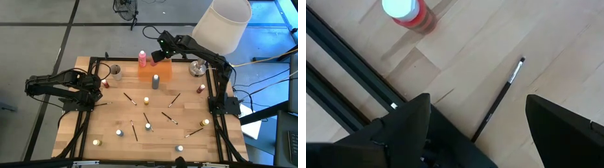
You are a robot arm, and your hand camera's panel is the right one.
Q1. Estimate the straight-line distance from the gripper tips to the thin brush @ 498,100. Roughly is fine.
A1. about 166 mm

